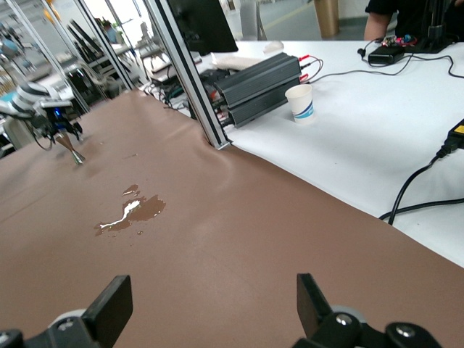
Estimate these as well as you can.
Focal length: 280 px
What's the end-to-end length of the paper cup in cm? 10.3
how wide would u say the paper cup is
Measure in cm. 5.8
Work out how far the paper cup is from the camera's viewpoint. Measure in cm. 71.2
